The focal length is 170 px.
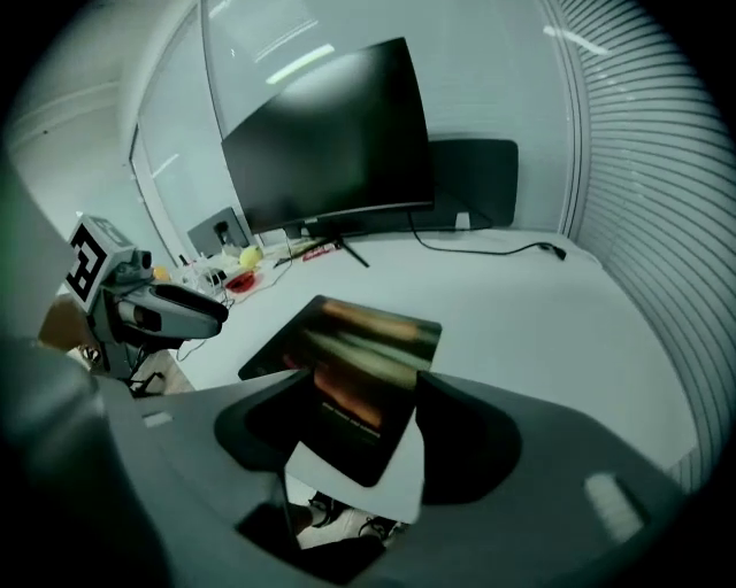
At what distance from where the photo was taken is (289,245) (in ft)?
2.065

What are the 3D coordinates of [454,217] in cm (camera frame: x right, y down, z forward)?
(24.5, -20.2, 43.4)

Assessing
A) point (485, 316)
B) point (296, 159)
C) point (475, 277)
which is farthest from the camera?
point (296, 159)

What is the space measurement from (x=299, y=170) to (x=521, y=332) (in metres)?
0.536

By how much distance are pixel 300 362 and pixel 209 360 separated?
214 mm

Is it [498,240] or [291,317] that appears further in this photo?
[498,240]

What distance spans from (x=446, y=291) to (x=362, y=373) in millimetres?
185

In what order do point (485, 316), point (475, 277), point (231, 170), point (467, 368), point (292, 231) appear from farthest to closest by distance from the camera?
point (292, 231) → point (231, 170) → point (475, 277) → point (485, 316) → point (467, 368)

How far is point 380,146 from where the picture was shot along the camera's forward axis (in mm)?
279

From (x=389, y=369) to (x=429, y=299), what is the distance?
132 mm

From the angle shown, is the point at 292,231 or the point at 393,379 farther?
the point at 292,231

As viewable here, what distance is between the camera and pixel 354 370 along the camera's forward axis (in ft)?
0.636

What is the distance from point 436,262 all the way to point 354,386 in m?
0.286

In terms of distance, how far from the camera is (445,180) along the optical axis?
38.5 cm

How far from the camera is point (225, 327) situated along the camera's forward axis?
32.1cm

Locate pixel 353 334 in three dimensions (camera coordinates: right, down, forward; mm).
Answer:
(-18, 62, 238)

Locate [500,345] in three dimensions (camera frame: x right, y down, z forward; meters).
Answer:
(0.160, 0.066, 0.173)

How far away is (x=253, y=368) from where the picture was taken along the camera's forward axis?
0.221 metres

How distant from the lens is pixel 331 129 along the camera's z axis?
0.283 meters

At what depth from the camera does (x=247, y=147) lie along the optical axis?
36.1cm

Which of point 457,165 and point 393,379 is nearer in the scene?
point 393,379

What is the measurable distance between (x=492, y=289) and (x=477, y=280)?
33mm

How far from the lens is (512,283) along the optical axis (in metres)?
0.247
